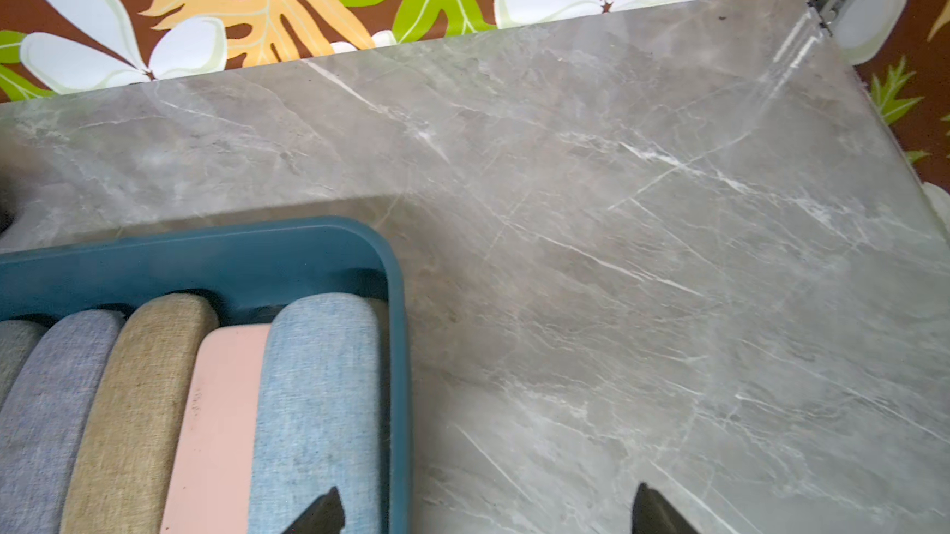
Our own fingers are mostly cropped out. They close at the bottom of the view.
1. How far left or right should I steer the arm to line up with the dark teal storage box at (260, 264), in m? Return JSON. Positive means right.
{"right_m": -0.147}
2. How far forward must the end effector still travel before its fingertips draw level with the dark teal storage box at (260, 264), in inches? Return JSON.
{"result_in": 6.6}
